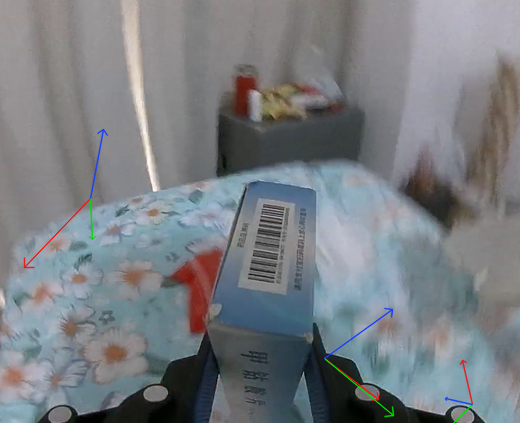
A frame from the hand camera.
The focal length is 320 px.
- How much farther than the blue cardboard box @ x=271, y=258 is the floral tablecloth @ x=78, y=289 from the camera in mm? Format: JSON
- {"estimate_mm": 224}
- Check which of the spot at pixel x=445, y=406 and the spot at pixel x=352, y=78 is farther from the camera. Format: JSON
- {"estimate": "spot at pixel x=352, y=78"}
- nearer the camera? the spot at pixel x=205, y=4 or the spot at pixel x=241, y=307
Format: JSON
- {"estimate": "spot at pixel x=241, y=307"}
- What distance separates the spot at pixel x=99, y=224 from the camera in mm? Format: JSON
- {"estimate_mm": 436}
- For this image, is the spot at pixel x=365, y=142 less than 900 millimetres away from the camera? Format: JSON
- {"estimate": false}
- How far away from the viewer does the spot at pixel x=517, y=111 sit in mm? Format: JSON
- {"estimate_mm": 1081}
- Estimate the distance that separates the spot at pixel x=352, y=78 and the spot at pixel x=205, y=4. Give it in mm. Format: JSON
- {"estimate_mm": 804}
